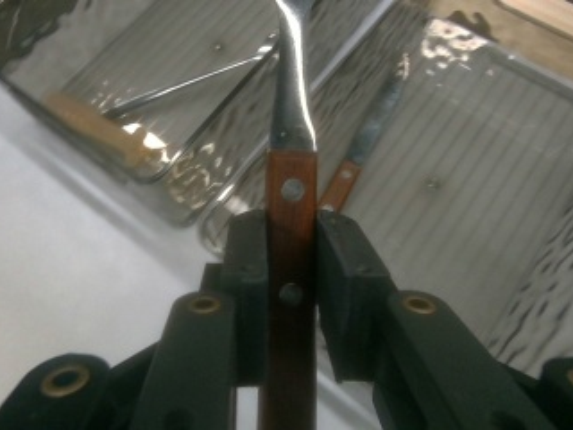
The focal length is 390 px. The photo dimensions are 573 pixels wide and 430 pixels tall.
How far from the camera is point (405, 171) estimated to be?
0.266 m

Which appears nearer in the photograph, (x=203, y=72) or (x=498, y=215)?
(x=498, y=215)

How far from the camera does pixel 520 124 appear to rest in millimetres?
281

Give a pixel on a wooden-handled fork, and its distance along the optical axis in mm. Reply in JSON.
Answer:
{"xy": [290, 192], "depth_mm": 86}

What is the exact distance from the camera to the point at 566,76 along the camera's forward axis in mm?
290

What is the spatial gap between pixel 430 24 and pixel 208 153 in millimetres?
215

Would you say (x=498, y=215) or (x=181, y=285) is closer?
(x=181, y=285)

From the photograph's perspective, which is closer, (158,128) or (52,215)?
(52,215)

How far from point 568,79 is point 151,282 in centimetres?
31.9

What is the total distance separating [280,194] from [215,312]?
31 mm

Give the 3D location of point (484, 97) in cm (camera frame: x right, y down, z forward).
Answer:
(14.0, -8.3, 28.7)

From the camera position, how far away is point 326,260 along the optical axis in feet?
0.270

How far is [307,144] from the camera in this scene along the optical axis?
8.6 cm

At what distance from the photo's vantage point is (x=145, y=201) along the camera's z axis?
0.252 m

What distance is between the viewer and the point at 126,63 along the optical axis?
0.942ft

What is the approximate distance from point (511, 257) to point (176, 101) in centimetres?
24.4

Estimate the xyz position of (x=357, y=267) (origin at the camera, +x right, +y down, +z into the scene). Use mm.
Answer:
(13, 10, 73)

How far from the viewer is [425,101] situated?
0.936 ft
